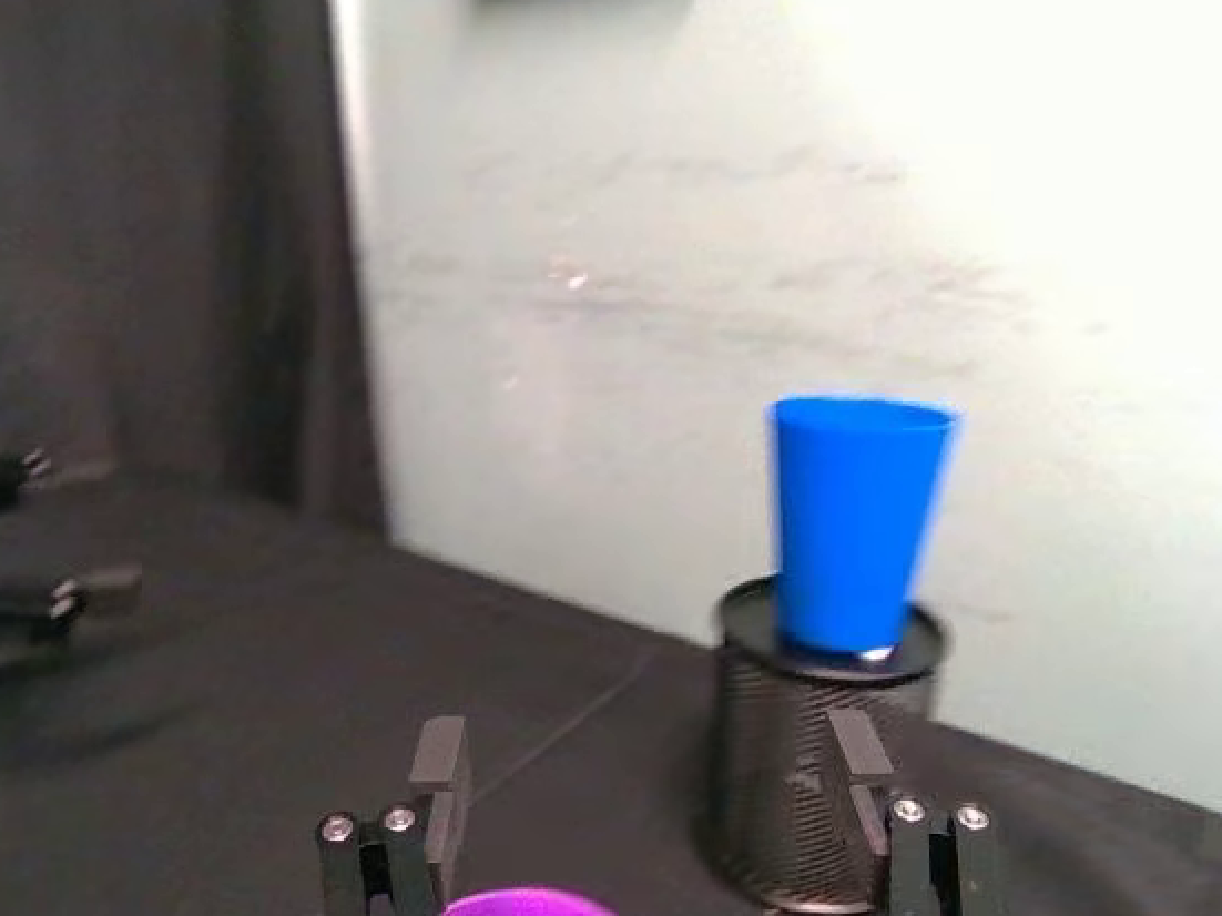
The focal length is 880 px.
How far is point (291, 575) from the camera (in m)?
0.596
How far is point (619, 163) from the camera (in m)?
0.801
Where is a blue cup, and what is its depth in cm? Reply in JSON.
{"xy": [857, 460], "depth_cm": 28.0}
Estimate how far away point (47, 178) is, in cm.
73.9
